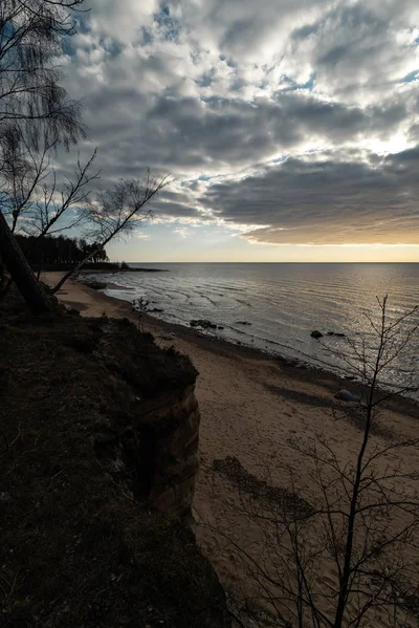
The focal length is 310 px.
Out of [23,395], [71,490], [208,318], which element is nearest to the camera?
[71,490]

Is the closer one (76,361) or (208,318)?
(76,361)

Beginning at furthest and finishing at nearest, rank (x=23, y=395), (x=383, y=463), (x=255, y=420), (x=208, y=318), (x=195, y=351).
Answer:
(x=208, y=318)
(x=195, y=351)
(x=255, y=420)
(x=383, y=463)
(x=23, y=395)

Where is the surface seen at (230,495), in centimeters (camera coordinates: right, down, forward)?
(54, 453, 782)

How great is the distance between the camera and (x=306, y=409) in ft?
46.7

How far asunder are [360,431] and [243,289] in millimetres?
55338

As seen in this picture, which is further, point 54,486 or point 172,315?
point 172,315

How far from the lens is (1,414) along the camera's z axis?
4.80 meters

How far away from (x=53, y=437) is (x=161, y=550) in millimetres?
2252

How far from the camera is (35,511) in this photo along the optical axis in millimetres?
3349

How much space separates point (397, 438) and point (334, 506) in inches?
247

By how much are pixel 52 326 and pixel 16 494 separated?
5354mm

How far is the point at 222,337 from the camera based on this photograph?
90.5ft

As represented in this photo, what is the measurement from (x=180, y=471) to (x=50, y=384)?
2939 mm

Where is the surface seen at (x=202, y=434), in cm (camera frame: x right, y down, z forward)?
(-23, 409, 1062)

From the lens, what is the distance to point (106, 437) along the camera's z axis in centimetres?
470

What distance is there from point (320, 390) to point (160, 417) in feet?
42.9

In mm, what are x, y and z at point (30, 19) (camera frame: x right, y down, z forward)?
(-3215, -5298, 5660)

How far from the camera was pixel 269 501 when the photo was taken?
7.56 m

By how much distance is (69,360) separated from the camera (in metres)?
6.47

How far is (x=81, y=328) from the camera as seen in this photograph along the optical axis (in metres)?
7.98

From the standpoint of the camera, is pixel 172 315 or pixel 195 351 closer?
pixel 195 351

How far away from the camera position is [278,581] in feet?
18.6
